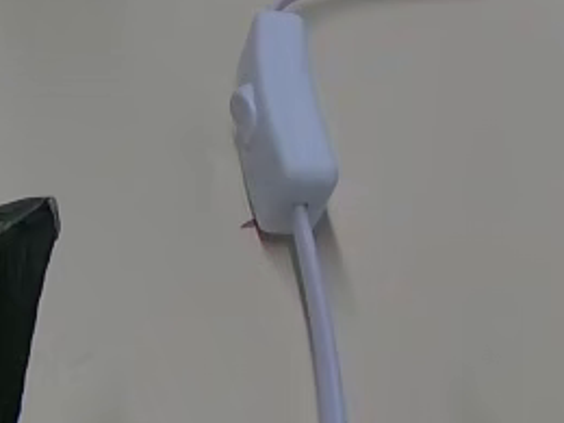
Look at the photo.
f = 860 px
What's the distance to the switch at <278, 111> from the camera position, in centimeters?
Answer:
Roughly 20 centimeters
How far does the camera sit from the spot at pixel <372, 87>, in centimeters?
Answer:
Roughly 25 centimeters
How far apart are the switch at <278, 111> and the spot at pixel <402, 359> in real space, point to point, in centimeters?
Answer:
Roughly 6 centimeters
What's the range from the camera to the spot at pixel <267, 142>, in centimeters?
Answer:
Roughly 20 centimeters
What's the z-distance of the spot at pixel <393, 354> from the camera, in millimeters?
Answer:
Roughly 204 millimeters
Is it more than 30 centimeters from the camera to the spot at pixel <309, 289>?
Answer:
Nope
